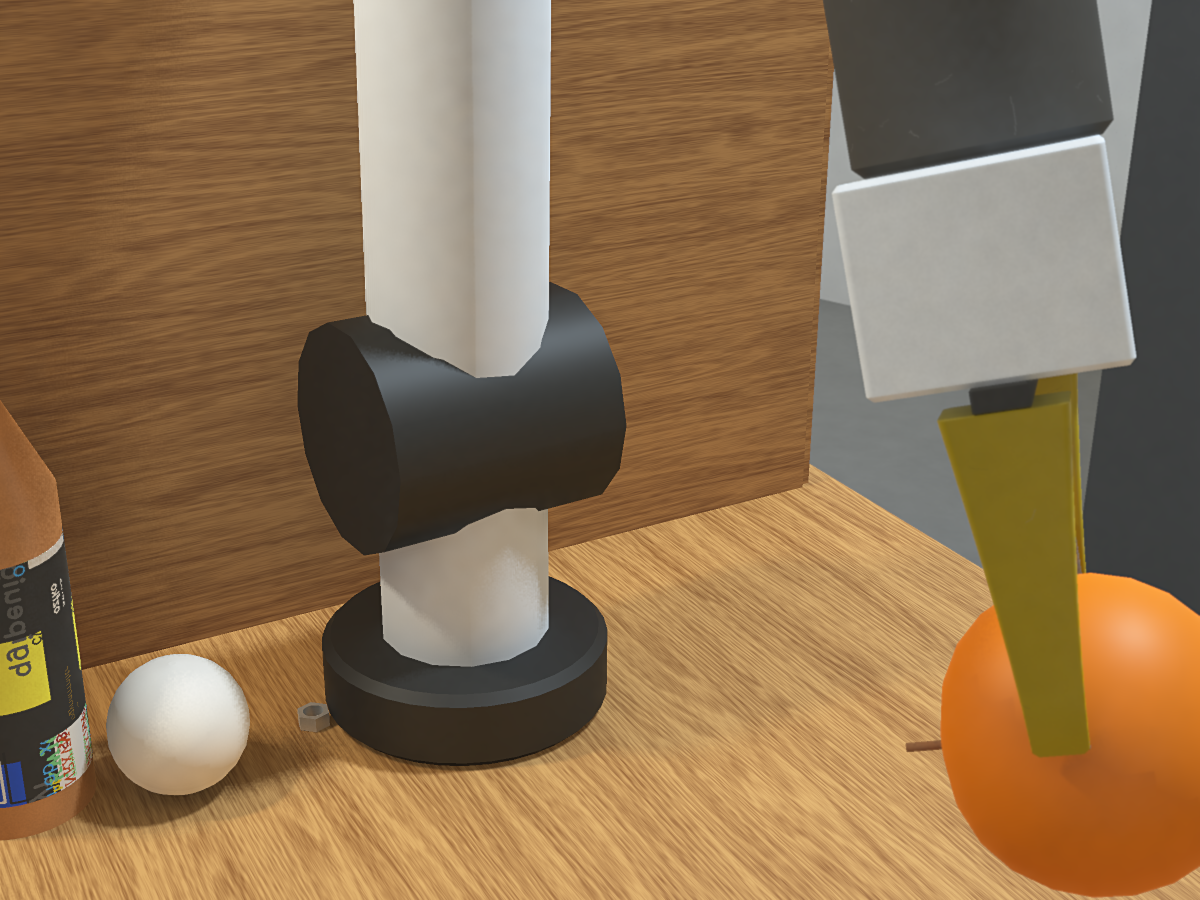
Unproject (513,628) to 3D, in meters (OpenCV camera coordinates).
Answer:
(-0.037, 0.076, 0.699)

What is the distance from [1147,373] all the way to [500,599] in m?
1.702

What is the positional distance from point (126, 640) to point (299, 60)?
28.0 centimetres

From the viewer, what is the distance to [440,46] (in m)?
0.593

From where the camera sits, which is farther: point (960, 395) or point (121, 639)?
point (960, 395)

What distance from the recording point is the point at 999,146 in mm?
377

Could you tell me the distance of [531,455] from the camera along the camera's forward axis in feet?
2.163

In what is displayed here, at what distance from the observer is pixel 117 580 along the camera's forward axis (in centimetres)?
75.4

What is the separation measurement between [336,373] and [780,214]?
0.316 m

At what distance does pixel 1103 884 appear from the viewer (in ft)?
1.320

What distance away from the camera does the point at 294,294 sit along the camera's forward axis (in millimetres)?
751

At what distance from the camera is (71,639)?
638 mm

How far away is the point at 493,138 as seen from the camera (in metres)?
0.611

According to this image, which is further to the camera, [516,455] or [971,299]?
[516,455]

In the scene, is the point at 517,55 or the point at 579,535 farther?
the point at 579,535

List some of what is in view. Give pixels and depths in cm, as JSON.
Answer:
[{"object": "nut", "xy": [313, 717], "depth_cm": 71.1}]

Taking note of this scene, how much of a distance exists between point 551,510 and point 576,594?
117 millimetres

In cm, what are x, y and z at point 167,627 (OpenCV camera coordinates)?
(-20.5, 8.4, 77.5)
